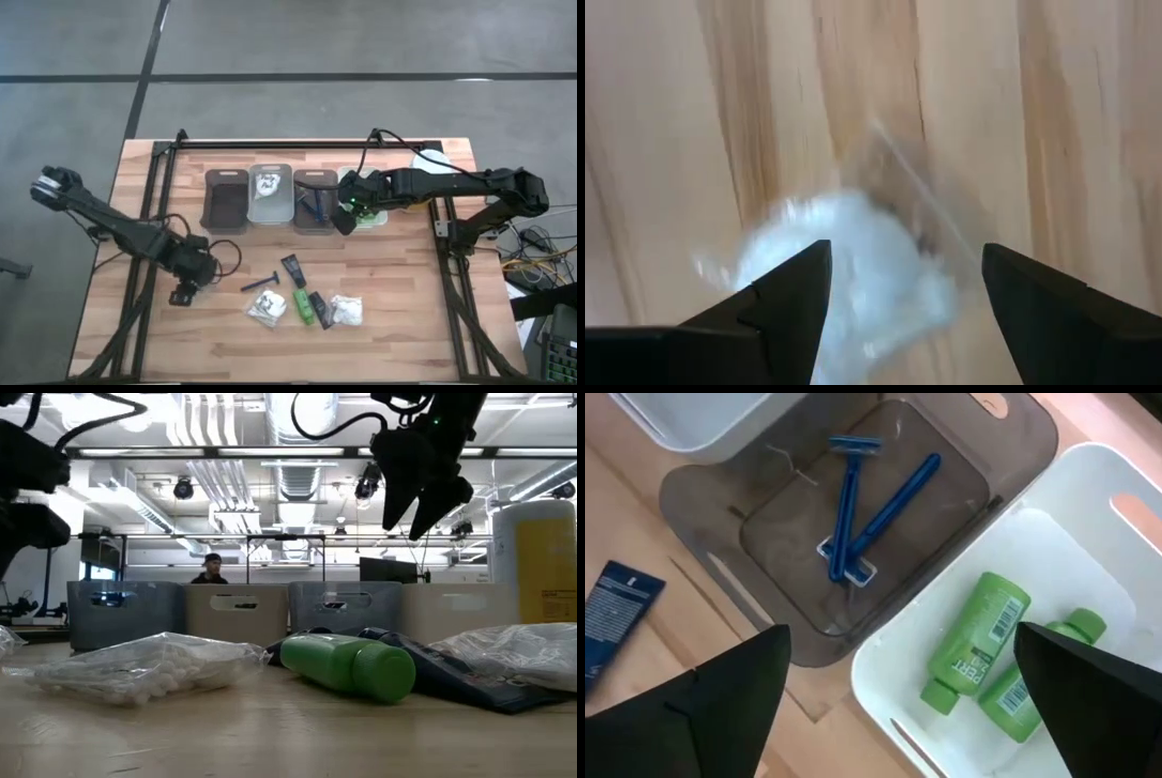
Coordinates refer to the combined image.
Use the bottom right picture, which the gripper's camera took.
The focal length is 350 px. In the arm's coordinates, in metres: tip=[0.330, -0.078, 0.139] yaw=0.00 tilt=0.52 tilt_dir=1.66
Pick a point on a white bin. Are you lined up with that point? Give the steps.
White bin: at (1073, 586)
Going straight down, the gripper lands at: (903, 640)
Gap right in the image ≈ 0.126 m
Gap up in the image ≈ 0.040 m
Image right, in the arm's axes = (cos(yaw), sin(yaw)) = (cos(0.00), sin(0.00)) = (1.000, 0.000)
Image up, in the arm's axes = (-sin(yaw), cos(yaw)) = (0.000, 1.000)
Move = gap right · image right + gap up · image up = 0.126 · (1.000, 0.000) + 0.040 · (0.000, 1.000) = (0.126, 0.040) m
Goal = tip + move = (0.330, -0.078) + (0.126, 0.040) = (0.456, -0.038) m
Length of the move = √(0.126² + 0.040²) = 0.132 m
Lined up (within 0.02 m)? 0.132 ≥ 0.02, so no
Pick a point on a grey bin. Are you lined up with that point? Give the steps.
Grey bin: at (857, 532)
Going straight down, the gripper lands at: (903, 640)
Gap right in the image ≈ -0.033 m
Gap up in the image ≈ 0.080 m
Image right, in the arm's axes = (cos(yaw), sin(yaw)) = (cos(0.00), sin(0.00)) = (1.000, 0.000)
Image up, in the arm's axes = (-sin(yaw), cos(yaw)) = (0.000, 1.000)
Move = gap right · image right + gap up · image up = -0.033 · (1.000, 0.000) + 0.080 · (0.000, 1.000) = (-0.033, 0.080) m
Goal = tip + move = (0.330, -0.078) + (-0.033, 0.080) = (0.297, 0.002) m
Length of the move = √((-0.033)² + 0.080²) = 0.087 m
Lined up (within 0.02 m)? 0.087 ≥ 0.02, so no
